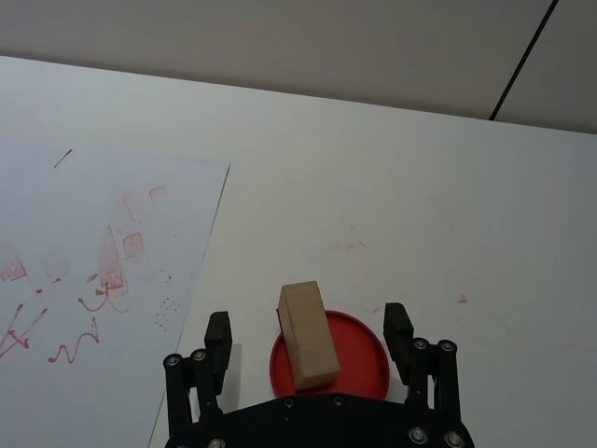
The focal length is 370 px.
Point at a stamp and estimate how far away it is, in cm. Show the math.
Position in the image: (307, 334)
Endpoints: (295, 283), (319, 386)
Apparent span = sqrt((319 - 295)^2 + (386 - 283)^2) = 106 px
Real span ≈ 5.5 cm
Depth = focal length * real span / apparent span = 370 * 5.5 / 106 = 19.2 cm
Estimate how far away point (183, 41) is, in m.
0.35
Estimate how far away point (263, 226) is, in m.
0.27
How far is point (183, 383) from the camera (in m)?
0.14
